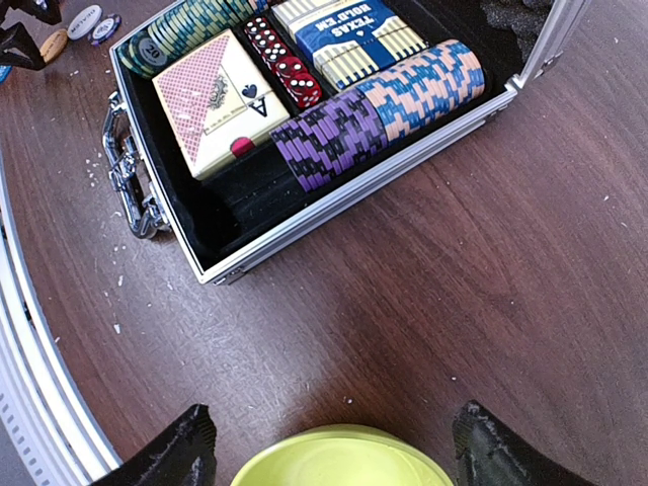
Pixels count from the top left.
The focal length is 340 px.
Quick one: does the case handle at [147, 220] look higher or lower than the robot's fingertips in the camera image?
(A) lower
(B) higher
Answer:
B
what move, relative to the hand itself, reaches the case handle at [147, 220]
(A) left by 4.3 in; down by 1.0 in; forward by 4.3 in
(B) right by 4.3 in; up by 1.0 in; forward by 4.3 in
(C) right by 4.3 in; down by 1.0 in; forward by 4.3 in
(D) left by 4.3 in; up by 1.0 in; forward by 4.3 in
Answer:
D
